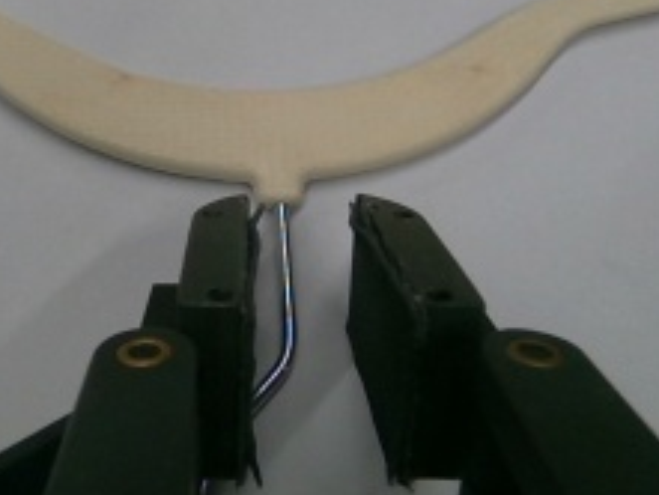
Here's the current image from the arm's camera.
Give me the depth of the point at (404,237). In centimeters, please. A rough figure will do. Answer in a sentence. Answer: The photo places the point at (404,237) at a depth of 9 centimetres.
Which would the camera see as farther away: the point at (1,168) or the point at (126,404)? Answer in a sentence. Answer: As for the point at (1,168) and the point at (126,404), the farther away is the point at (1,168).
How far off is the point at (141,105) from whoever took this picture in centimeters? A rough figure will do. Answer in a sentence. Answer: The camera is separated from the point at (141,105) by 12 centimetres.
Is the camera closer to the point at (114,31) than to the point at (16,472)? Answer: No
